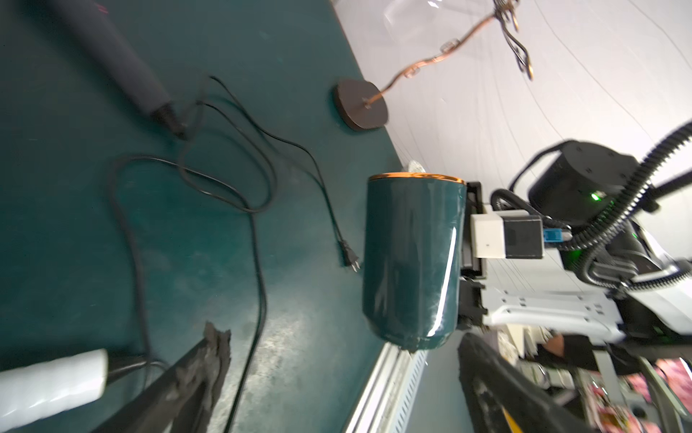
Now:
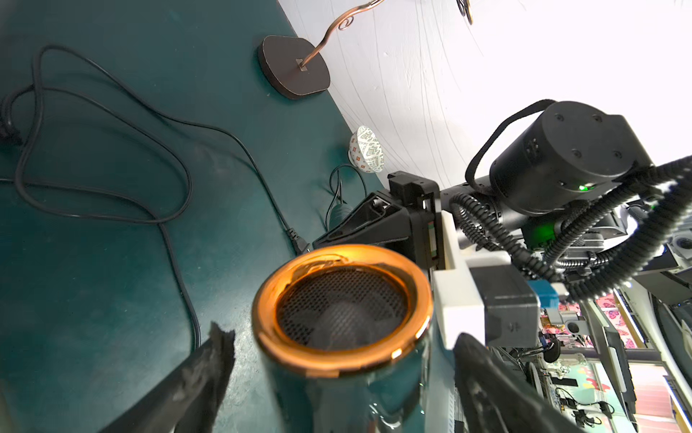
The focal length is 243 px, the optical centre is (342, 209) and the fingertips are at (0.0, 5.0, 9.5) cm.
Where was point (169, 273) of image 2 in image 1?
[251, 255]
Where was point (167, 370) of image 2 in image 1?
[239, 335]
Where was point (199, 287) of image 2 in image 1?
[270, 272]
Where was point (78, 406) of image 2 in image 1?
[181, 340]
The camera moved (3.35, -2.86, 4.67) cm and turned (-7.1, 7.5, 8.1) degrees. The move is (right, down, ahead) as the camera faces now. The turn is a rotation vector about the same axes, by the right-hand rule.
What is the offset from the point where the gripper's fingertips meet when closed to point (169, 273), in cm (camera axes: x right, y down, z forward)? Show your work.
Same point in image 1: (251, 255)
Lens distortion: small
Without the rotation = (251, 255) rotated by (7.1, -7.5, -8.1) degrees = (221, 241)
Parallax in x = 221 − 169 = 52 px
Pixels from centre = 221 − 342 = -121 px
Depth = (focal length × move right − pixels from centre × move ahead) / parallax = (243 × 3.35 − (-121) × 4.67) / 52 = (814.05 − (-565.07)) / 52 = 1379.12 / 52 = 26.5 cm
Right of the camera ≈ -18.9 cm
Down from the camera ≈ 6.6 cm
From the fingertips = (right, down, depth) − fingertips = (-18.9, 6.6, 26.5) − (0.0, 5.0, 9.5) = (-18.9, 1.6, 17.0) cm
Between the fingers? no
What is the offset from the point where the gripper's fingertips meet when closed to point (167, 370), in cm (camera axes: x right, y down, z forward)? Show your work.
Same point in image 1: (239, 335)
Lens distortion: small
Without the rotation = (239, 335) rotated by (7.1, -7.5, -8.1) degrees = (224, 320)
Parallax in x = 224 − 167 = 57 px
Pixels from centre = 224 − 342 = -118 px
Depth = (focal length × move right − pixels from centre × move ahead) / parallax = (243 × 3.35 − (-118) × 4.67) / 57 = (814.05 − (-551.06)) / 57 = 1365.11 / 57 = 23.9 cm
Right of the camera ≈ -17.3 cm
Down from the camera ≈ 14.9 cm
From the fingertips = (right, down, depth) − fingertips = (-17.3, 14.9, 23.9) − (0.0, 5.0, 9.5) = (-17.3, 9.9, 14.4) cm
Between the fingers? no
